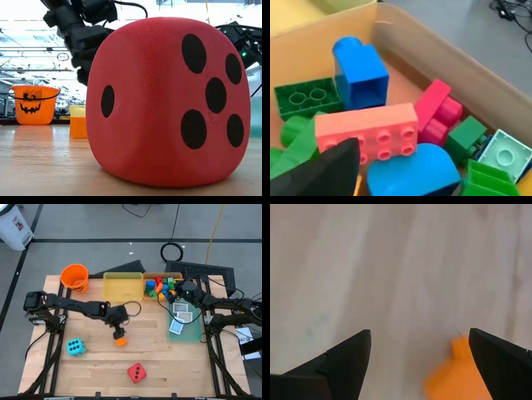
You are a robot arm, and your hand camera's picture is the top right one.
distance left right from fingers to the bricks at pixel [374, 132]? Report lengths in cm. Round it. 5 left
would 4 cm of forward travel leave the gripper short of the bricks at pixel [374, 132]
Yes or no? Yes.
